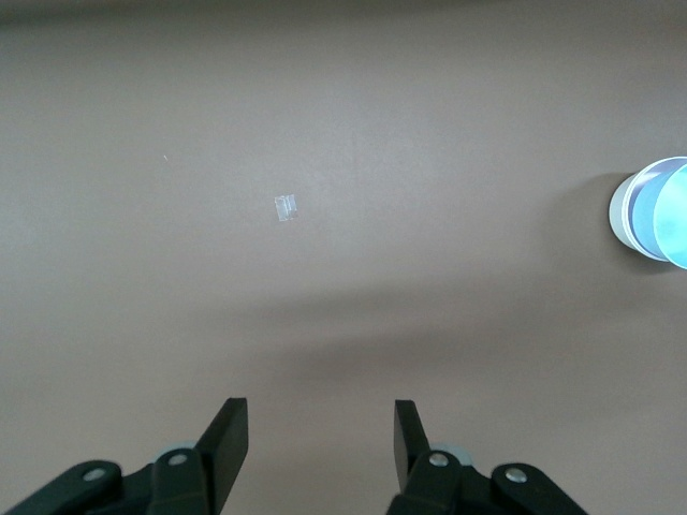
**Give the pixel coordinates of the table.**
(x=320, y=430)

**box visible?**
No

